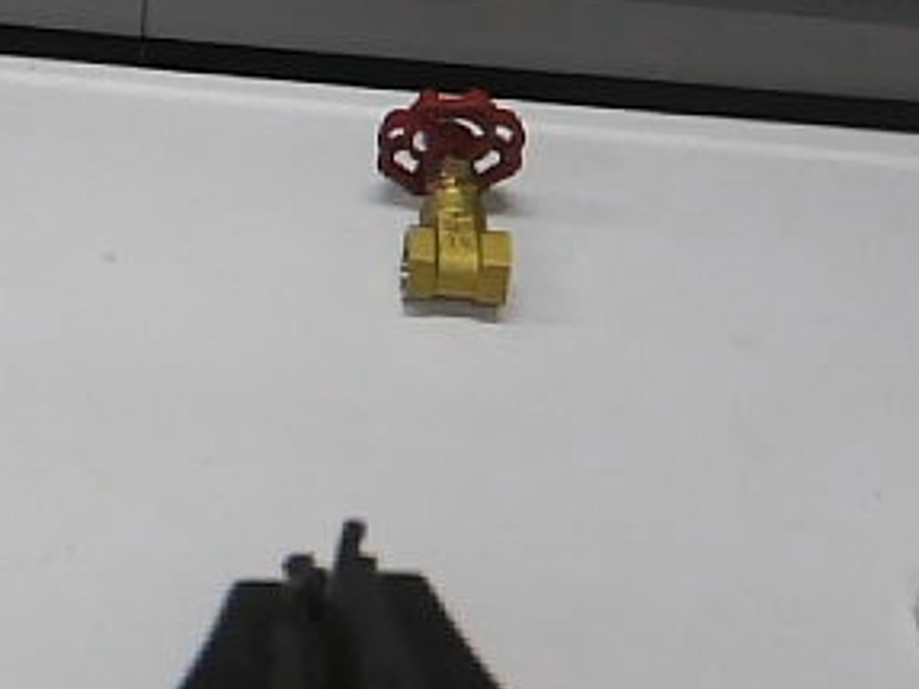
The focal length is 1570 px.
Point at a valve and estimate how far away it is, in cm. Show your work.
Pixel: (456, 142)
Edges: (439, 295), (455, 94)
Apparent size = √((455 - 439)² + (295 - 94)²) = 202 px
Actual size ≈ 7.1 cm
Depth = focal length · actual size / apparent size = 1570 · 7.1 / 202 = 55.2 cm
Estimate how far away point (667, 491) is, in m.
0.47
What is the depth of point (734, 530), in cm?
46.2
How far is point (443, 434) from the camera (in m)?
0.48
